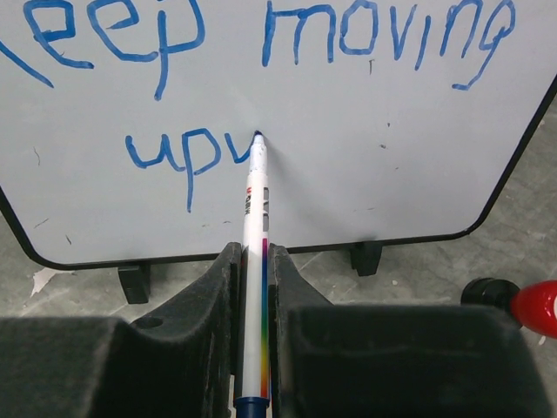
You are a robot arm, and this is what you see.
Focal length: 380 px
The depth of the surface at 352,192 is 9.0 inches.
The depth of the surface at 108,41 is 6.0 inches.
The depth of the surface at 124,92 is 6.6 inches.
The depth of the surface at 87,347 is 1.3 inches.
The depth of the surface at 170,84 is 6.6 inches.
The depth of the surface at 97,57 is 6.1 inches.
